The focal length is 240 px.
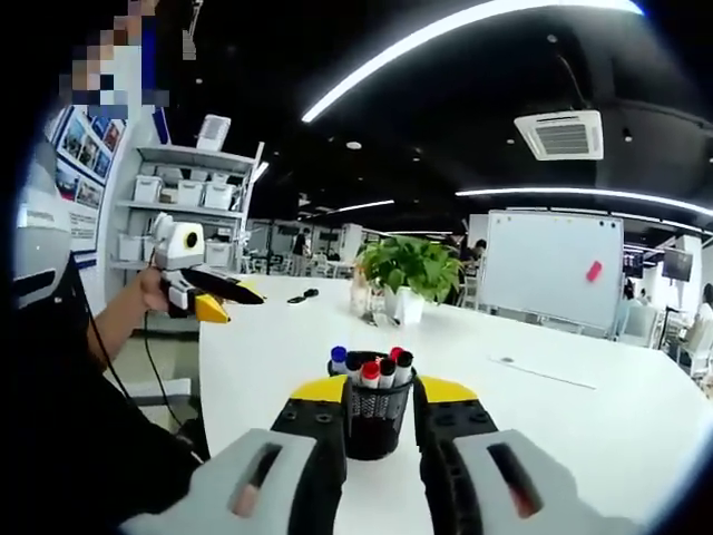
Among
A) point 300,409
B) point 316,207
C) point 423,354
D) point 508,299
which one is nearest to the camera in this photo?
point 300,409

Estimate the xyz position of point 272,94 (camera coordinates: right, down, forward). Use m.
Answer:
(-1.225, -2.158, 2.035)

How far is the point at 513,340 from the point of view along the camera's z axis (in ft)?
2.206

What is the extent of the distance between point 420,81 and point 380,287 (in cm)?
215.2

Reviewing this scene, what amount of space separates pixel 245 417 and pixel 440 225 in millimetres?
5337

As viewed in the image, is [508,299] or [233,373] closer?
[233,373]

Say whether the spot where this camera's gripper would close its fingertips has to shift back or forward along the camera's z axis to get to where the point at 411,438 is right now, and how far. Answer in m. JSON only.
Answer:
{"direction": "forward", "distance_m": 0.101}

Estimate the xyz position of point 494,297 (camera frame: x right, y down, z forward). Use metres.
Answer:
(0.748, 0.153, 1.321)

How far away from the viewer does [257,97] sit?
2.064 m

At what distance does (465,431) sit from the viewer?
0.197 feet

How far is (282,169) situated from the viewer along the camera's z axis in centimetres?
432.6

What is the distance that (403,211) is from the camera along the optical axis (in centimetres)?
535.2

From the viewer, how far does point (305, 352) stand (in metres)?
0.452

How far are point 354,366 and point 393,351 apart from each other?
4.0cm

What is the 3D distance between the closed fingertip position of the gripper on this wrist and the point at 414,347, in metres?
0.472

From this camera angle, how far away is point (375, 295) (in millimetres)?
905

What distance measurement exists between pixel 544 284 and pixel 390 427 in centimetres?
129.7

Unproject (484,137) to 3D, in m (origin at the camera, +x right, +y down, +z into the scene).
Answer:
(1.396, -1.704, 2.379)

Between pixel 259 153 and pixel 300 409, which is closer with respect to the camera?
pixel 300 409

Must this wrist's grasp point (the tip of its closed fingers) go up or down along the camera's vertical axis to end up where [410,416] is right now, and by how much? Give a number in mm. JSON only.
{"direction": "down", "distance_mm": 143}

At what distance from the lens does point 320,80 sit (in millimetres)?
1857

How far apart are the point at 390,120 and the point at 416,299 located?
2618mm

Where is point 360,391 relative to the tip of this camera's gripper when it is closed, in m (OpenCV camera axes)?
(-0.022, 0.046, 0.054)

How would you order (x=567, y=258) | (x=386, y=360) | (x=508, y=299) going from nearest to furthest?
(x=386, y=360)
(x=567, y=258)
(x=508, y=299)

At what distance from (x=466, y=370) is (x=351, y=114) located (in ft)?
9.868

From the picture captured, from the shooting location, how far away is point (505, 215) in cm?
128.1

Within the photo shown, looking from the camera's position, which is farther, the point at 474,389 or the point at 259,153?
the point at 259,153
